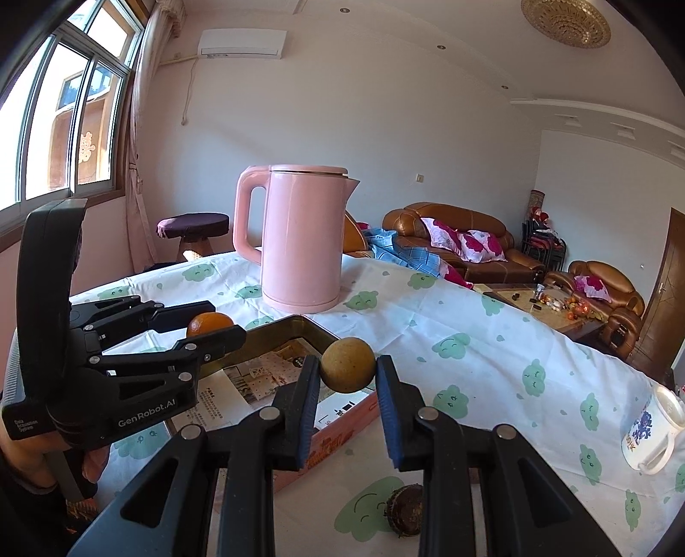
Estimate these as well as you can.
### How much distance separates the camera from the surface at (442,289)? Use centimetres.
43.7 cm

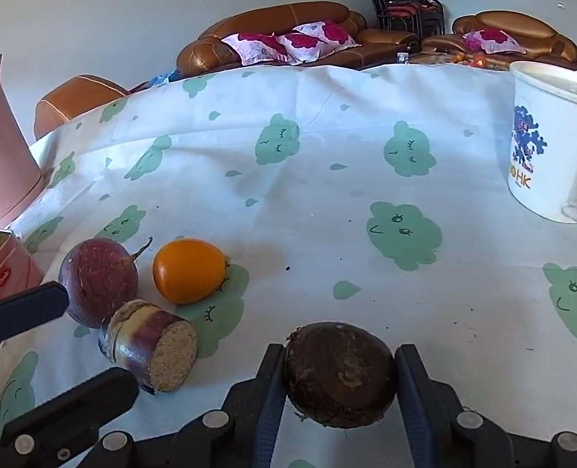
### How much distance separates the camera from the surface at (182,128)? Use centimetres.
36.0 cm

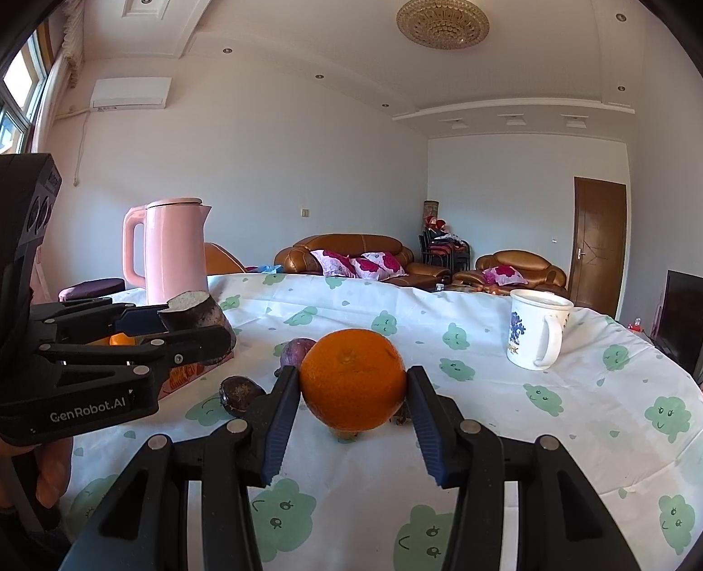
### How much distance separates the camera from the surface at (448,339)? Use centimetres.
41.9 cm

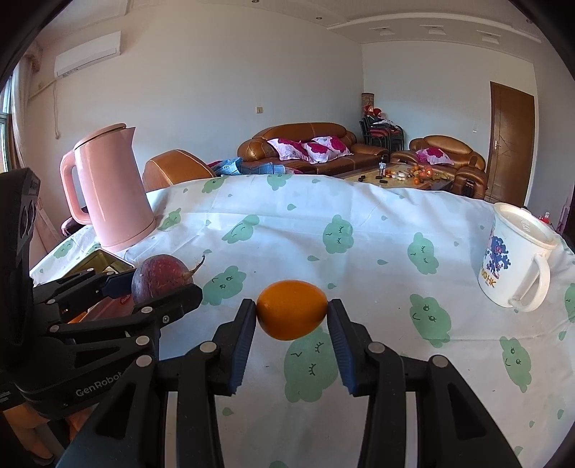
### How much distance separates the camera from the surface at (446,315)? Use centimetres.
16.9 cm

